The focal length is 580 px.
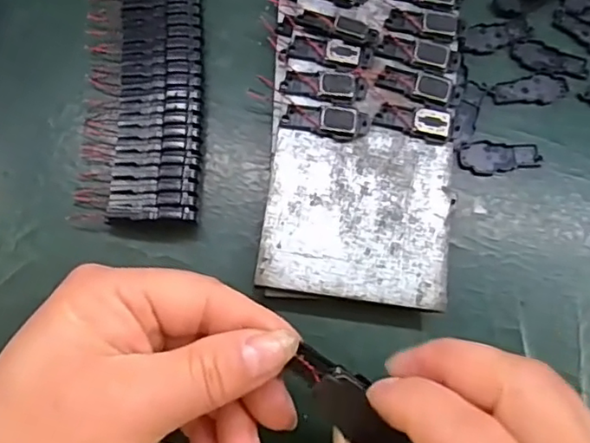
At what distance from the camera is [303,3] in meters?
0.278

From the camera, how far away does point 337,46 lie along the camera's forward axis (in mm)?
269

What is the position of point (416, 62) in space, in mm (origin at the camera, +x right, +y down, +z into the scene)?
(57, -75, 270)

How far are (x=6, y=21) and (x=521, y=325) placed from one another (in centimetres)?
28.5

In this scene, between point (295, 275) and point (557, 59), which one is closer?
point (295, 275)

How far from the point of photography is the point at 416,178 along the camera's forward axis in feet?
0.850

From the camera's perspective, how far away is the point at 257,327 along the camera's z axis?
0.201 meters

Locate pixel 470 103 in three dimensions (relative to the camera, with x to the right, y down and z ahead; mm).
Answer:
(87, -58, 286)

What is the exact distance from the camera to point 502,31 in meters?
0.298

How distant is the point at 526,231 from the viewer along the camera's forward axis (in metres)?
0.273

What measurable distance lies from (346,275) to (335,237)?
0.055 ft

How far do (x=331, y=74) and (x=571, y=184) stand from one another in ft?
0.415

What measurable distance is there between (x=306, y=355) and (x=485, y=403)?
0.198 ft

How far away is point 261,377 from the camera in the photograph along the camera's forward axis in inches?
7.62

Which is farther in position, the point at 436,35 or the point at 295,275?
the point at 436,35

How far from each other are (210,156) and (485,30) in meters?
0.157

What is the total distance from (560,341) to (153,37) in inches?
9.13

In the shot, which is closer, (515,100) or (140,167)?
(140,167)

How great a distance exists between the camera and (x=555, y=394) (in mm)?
168

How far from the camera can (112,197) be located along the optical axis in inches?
10.03

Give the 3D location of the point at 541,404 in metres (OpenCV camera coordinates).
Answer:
(0.068, 0.050, 0.166)
